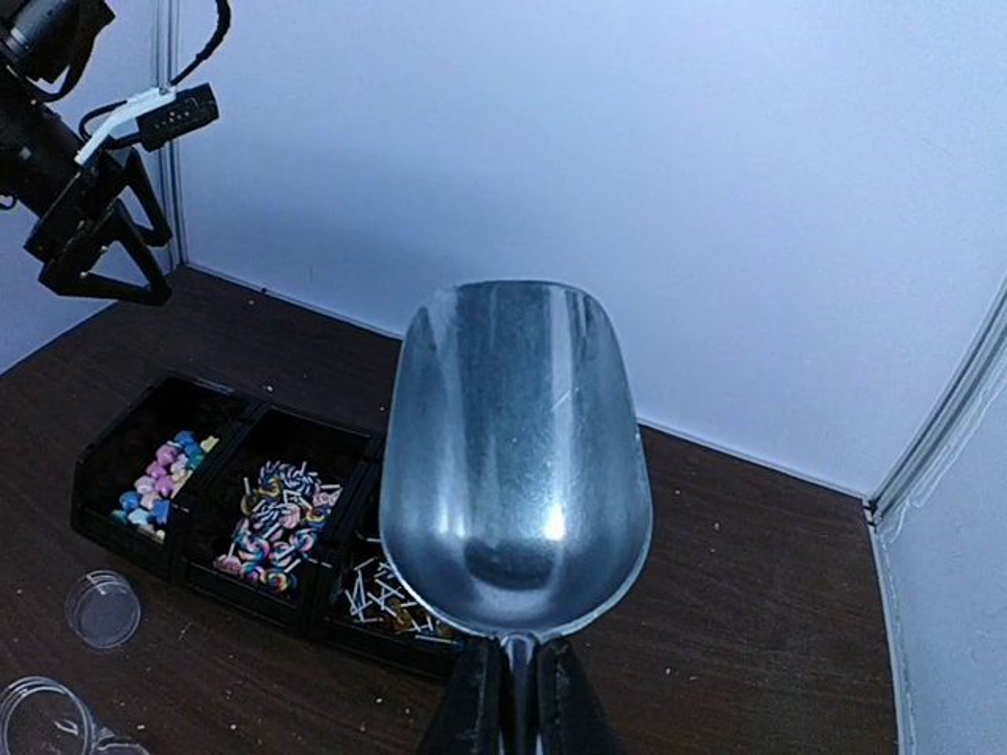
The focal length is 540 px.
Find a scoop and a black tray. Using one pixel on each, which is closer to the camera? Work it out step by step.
Scoop: at (520, 510), depth ≈ 12.8 cm
Black tray: at (180, 401), depth ≈ 46.2 cm
Compare the depths: 12.8 < 46.2
Closer to the camera: scoop
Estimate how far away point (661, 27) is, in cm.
44.1
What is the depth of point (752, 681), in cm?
37.3
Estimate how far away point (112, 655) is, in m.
0.29
